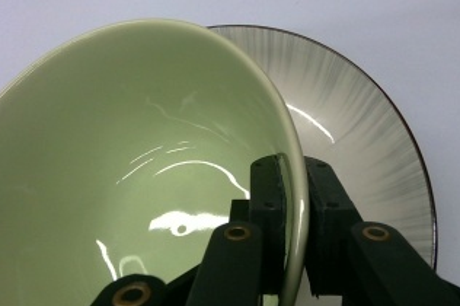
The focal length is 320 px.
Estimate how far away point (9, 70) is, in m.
0.22
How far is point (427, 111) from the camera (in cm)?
14.6
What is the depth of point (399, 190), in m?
0.12
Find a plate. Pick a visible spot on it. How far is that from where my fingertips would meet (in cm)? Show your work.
Where the fingertips would meet: pixel (286, 181), depth ≈ 11.2 cm
Plate: pixel (360, 126), depth ≈ 13.1 cm
Forward = object depth - fingertip depth = 13.1 - 11.2 = 1.9 cm
Right of the fingertips ≈ 3.2 cm
Down from the fingertips ≈ -2.2 cm
Straight-line distance = √(forward² + right² + down²) = √(1.9² + 3.2² + (-2.2)²) = 4.3 cm
